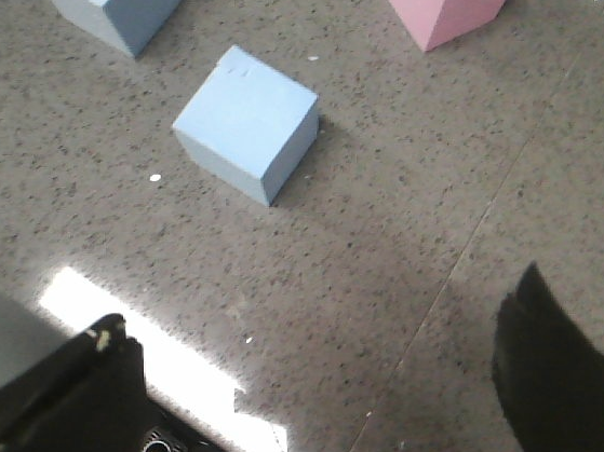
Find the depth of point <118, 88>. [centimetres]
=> Depth: 35.9 cm.
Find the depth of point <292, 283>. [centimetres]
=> Depth: 33.1 cm.
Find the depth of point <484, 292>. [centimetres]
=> Depth: 33.0 cm.
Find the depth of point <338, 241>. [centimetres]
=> Depth: 33.7 cm.
